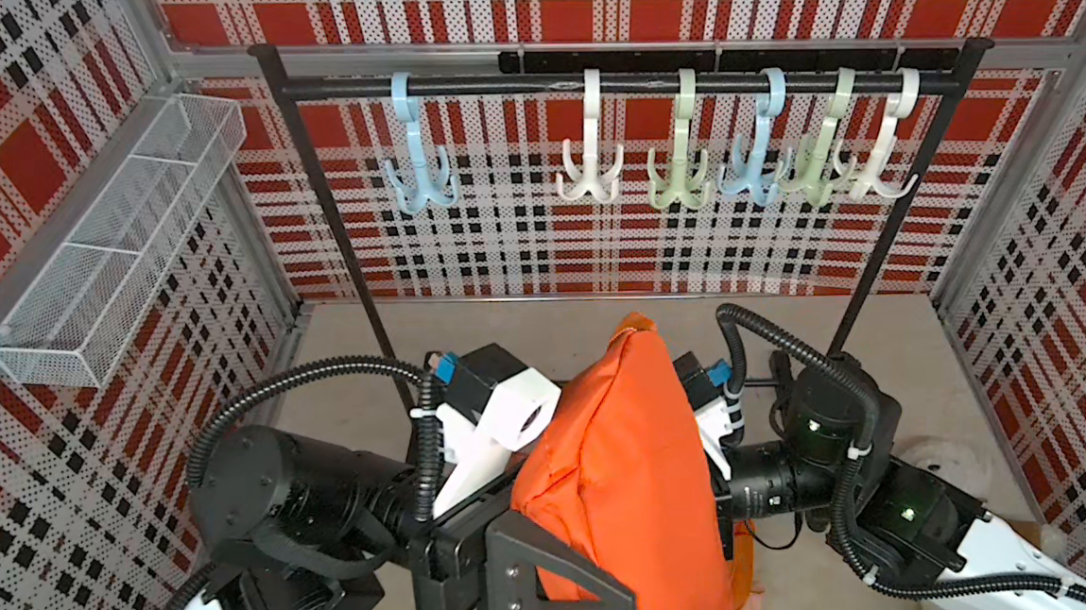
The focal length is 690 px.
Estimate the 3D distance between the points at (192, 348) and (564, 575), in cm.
86.4
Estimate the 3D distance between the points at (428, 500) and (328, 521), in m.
0.058
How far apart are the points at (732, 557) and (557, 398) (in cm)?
23.7
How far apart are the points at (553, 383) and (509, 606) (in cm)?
11.7
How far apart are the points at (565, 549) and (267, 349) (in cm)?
105.6
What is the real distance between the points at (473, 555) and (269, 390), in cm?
13.2
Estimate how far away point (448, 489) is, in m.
0.352
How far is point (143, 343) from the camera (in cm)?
87.4
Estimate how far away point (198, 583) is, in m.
0.424
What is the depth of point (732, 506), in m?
0.516
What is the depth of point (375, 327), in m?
0.863
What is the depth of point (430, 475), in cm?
35.1
